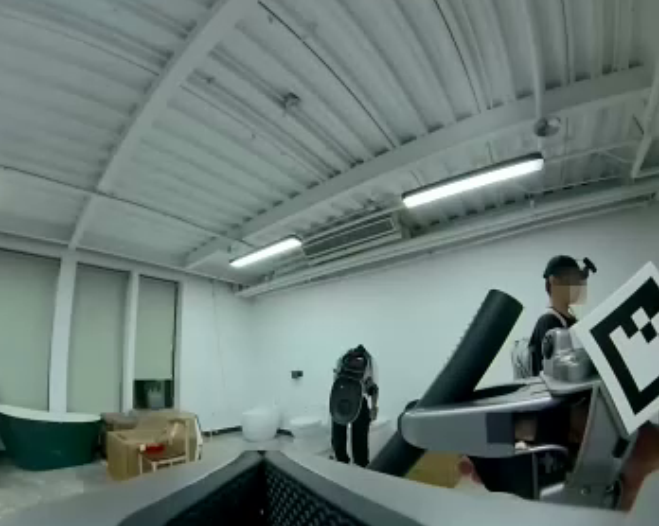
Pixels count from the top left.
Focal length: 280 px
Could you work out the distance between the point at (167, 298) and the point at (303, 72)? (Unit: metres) ~3.812 metres
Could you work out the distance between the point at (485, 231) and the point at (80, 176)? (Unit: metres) ~4.250 metres
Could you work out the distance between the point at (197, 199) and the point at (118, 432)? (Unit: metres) ~2.650 metres
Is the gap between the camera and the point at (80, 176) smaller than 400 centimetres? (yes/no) yes
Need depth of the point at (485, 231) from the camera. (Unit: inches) Somewhere near 126.6 inches.
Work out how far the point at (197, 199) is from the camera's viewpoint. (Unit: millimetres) The camera is 2873 millimetres from the point at (197, 199).
